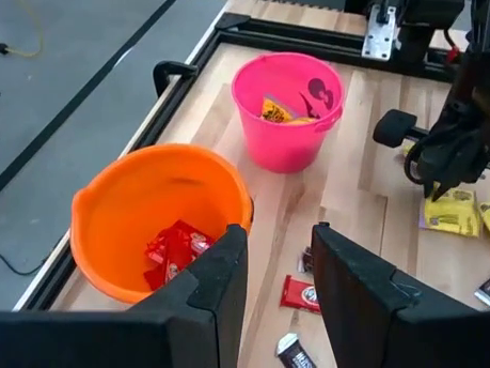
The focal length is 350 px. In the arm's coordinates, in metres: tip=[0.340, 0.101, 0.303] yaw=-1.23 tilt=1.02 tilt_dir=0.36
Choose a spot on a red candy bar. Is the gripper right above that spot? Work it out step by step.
Red candy bar: pixel (299, 296)
Going straight down, the gripper lands: below the image
Error right in the image ≈ 0.039 m
Error up in the image ≈ 0.087 m
Image right, in the arm's axes = (cos(yaw), sin(yaw)) = (cos(-1.23), sin(-1.23)) = (0.334, -0.942)
Image up, in the arm's axes = (-sin(yaw), cos(yaw)) = (0.942, 0.334)
Move = error right * image right + error up * image up = 0.039 * (0.334, -0.942) + 0.087 * (0.942, 0.334) = (0.095, -0.008) m
Target = tip + move = (0.340, 0.101) + (0.095, -0.008) = (0.435, 0.093) m
Length of the move = sqrt(0.095^2 + (-0.008)^2) = 0.095 m
Lined up (within 0.02 m)? 0.095 >= 0.02, so no
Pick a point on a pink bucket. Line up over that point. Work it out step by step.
Pink bucket: pixel (291, 77)
Going straight down, the gripper lands: below the image
Error right in the image ≈ 0.048 m
Error up in the image ≈ 0.385 m
Image right, in the arm's axes = (cos(yaw), sin(yaw)) = (cos(-1.23), sin(-1.23)) = (0.334, -0.942)
Image up, in the arm's axes = (-sin(yaw), cos(yaw)) = (0.942, 0.334)
Move = error right * image right + error up * image up = 0.048 * (0.334, -0.942) + 0.385 * (0.942, 0.334) = (0.379, 0.083) m
Target = tip + move = (0.340, 0.101) + (0.379, 0.083) = (0.719, 0.184) m
Length of the move = sqrt(0.379^2 + 0.083^2) = 0.388 m
Lined up already (within 0.02 m)? 0.388 >= 0.02, so no
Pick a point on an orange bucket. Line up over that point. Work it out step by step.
Orange bucket: pixel (171, 182)
Going straight down, the gripper lands: below the image
Error right in the image ≈ -0.106 m
Error up in the image ≈ 0.191 m
Image right, in the arm's axes = (cos(yaw), sin(yaw)) = (cos(-1.23), sin(-1.23)) = (0.334, -0.942)
Image up, in the arm's axes = (-sin(yaw), cos(yaw)) = (0.942, 0.334)
Move = error right * image right + error up * image up = -0.106 * (0.334, -0.942) + 0.191 * (0.942, 0.334) = (0.145, 0.164) m
Target = tip + move = (0.340, 0.101) + (0.145, 0.164) = (0.485, 0.265) m
Length of the move = sqrt(0.145^2 + 0.164^2) = 0.219 m
Lined up already (within 0.02 m)? 0.219 >= 0.02, so no
